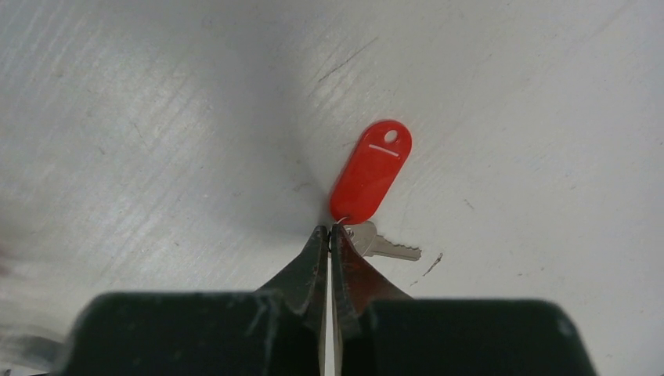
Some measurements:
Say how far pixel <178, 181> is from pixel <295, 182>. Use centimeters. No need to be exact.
4
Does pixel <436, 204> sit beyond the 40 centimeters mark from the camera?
No.
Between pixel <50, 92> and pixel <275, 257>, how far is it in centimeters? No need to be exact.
10
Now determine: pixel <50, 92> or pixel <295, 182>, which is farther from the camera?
pixel <295, 182>
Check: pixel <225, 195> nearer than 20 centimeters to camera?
Yes.
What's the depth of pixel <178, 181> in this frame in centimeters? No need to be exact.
12
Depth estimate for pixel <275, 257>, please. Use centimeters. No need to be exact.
15
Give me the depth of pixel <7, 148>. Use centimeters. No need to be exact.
10
